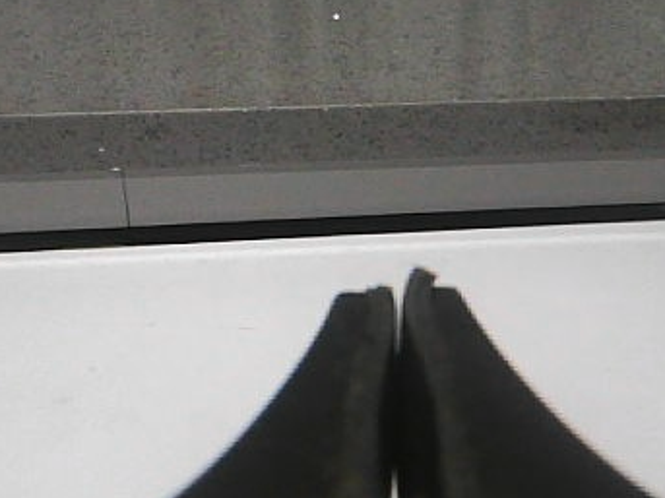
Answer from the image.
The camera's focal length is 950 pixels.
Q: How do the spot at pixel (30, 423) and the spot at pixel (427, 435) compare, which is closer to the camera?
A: the spot at pixel (427, 435)
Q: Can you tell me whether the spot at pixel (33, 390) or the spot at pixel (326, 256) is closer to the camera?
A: the spot at pixel (33, 390)
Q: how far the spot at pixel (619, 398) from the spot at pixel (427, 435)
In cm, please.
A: 43 centimeters
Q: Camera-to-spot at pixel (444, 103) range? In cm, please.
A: 57 centimeters
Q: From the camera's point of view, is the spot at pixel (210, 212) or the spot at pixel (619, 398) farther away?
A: the spot at pixel (210, 212)
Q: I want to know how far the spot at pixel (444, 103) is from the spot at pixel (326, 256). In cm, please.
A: 12 centimeters
